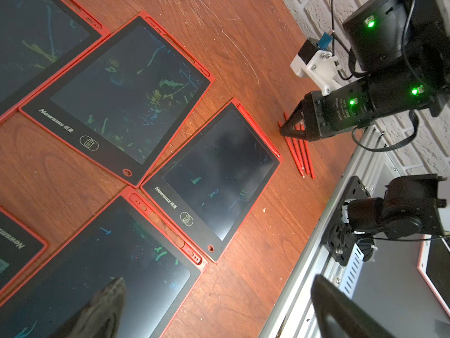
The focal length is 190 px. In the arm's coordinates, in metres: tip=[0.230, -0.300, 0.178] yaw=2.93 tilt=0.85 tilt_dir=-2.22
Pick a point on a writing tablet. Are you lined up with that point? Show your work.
Writing tablet: at (116, 107)
Going straight down, the gripper lands at: (164, 251)
Gap right in the picture ≈ -0.075 m
Gap up in the picture ≈ 0.168 m
Picture right, in the arm's axes = (cos(yaw), sin(yaw)) = (cos(2.93), sin(2.93)) = (-0.978, 0.210)
Picture up, in the arm's axes = (-sin(yaw), cos(yaw)) = (-0.210, -0.978)
Move = gap right × picture right + gap up × picture up = -0.075 × (-0.978, 0.210) + 0.168 × (-0.210, -0.978) = (0.038, -0.180) m
Goal = tip + move = (0.230, -0.300) + (0.038, -0.180) = (0.268, -0.480) m
Distance to move = √(0.038² + (-0.180)²) = 0.184 m
Lined up (within 0.02 m)? 0.184 ≥ 0.02, so no
